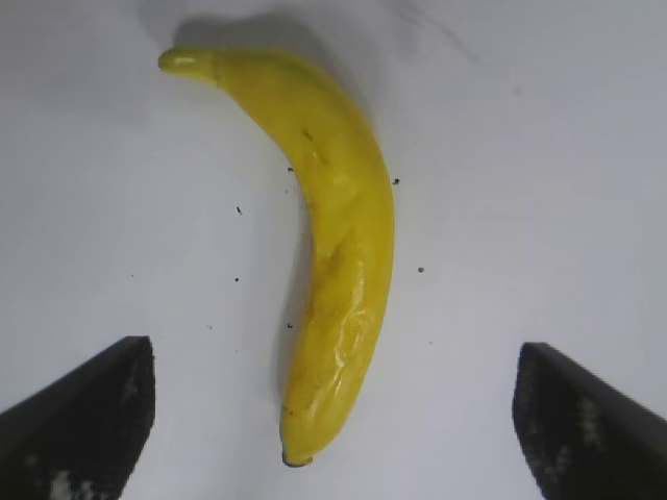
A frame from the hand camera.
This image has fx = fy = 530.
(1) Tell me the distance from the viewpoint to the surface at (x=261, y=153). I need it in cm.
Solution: 24.4
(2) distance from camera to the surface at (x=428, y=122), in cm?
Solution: 24.7
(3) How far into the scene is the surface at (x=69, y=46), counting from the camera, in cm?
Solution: 23.2
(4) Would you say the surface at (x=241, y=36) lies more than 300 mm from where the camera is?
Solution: No.
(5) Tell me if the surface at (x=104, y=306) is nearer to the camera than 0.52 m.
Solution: Yes.
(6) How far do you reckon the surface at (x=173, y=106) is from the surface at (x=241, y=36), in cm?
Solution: 4.3
